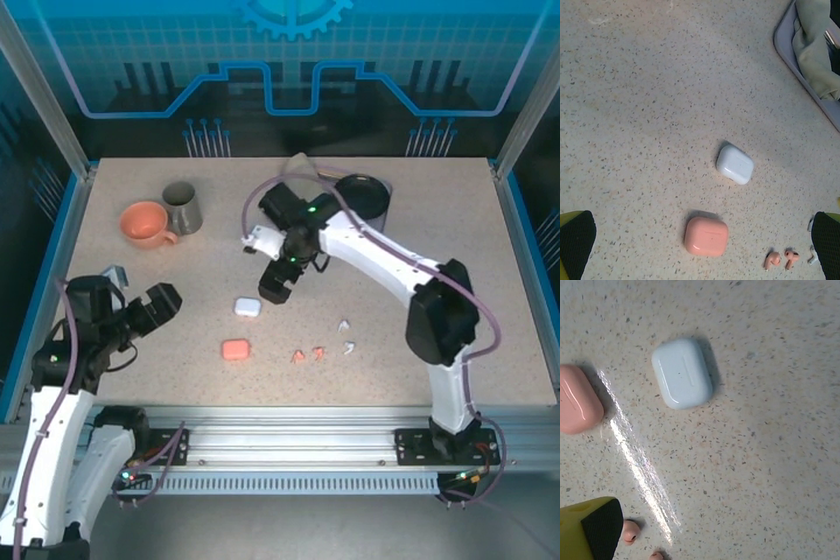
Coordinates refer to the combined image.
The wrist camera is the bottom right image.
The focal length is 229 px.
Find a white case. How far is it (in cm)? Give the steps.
Position in the image: (682, 373)
Edge pixels: (672, 341), (691, 407)
Apparent size = √((691 - 672)² + (407 - 341)²) = 69 px
Real size ≈ 5.8 cm
Distance = focal length · real size / apparent size = 229 · 5.8 / 69 = 19.2 cm
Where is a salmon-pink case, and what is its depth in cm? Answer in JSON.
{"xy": [570, 398], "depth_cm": 19.5}
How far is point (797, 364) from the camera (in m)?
0.209
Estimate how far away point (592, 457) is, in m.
0.222
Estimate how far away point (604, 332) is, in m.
0.208
